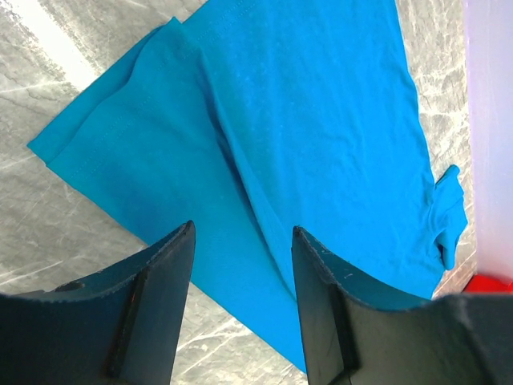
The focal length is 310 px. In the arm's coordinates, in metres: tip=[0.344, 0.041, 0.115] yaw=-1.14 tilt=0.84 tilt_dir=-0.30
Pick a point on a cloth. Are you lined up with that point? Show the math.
Cloth: pixel (257, 118)
Going straight down, the gripper lands at: (164, 185)
Offset right in the picture ≈ 0.081 m
Offset up in the picture ≈ 0.047 m
Picture right, in the arm's axes = (cos(yaw), sin(yaw)) = (cos(-1.14), sin(-1.14)) = (0.418, -0.909)
Picture up, in the arm's axes = (-sin(yaw), cos(yaw)) = (0.909, 0.418)
Move = offset right * picture right + offset up * picture up = 0.081 * (0.418, -0.909) + 0.047 * (0.909, 0.418) = (0.077, -0.054) m
Goal = tip + move = (0.344, 0.041) + (0.077, -0.054) = (0.421, -0.013) m
Length of the move = sqrt(0.077^2 + (-0.054)^2) = 0.094 m
Lined up (within 0.02 m)? 0.094 >= 0.02, so no
